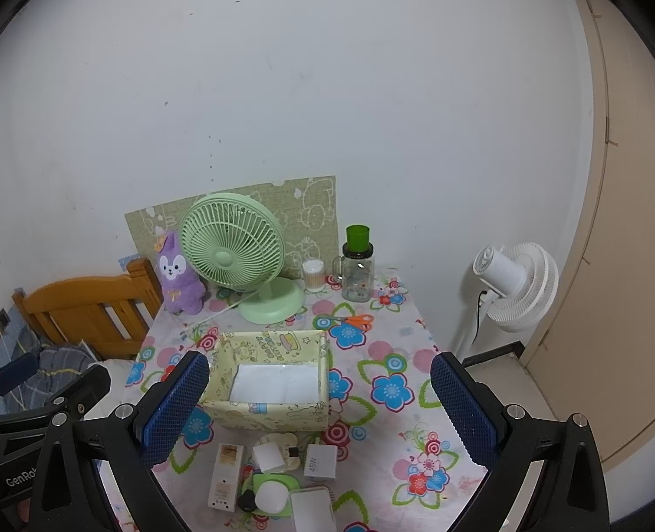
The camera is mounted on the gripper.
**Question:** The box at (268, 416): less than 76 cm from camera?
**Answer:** yes

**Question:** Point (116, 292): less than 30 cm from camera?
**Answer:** no

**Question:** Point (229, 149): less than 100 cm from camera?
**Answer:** yes

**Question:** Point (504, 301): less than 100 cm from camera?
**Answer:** yes

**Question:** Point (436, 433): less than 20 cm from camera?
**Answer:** no

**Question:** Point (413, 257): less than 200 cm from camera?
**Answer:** yes

